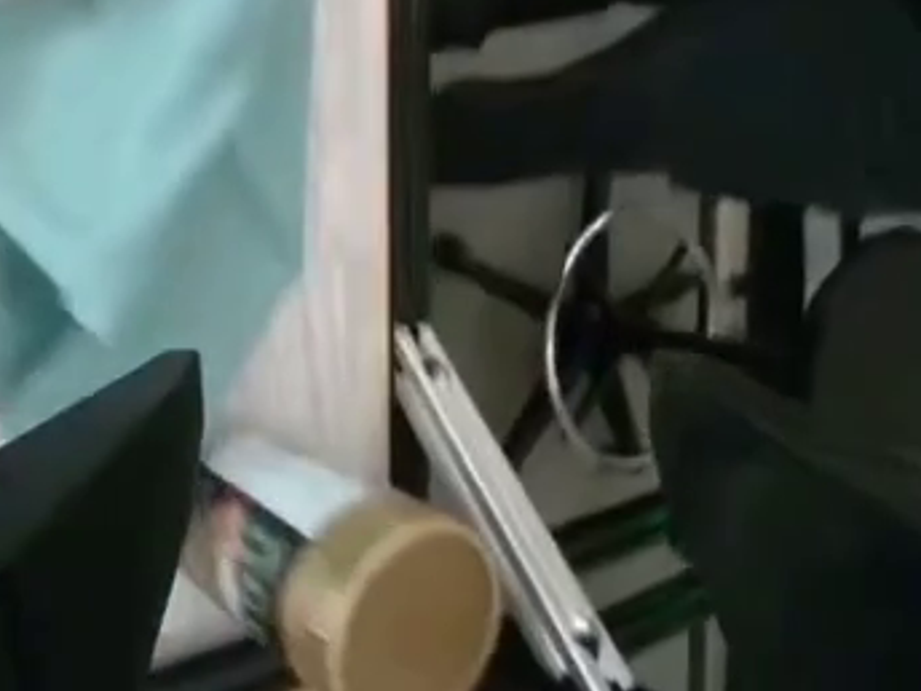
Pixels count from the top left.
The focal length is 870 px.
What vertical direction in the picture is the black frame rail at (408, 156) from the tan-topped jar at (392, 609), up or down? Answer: Up
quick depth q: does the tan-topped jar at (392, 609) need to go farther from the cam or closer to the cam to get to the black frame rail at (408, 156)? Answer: Farther
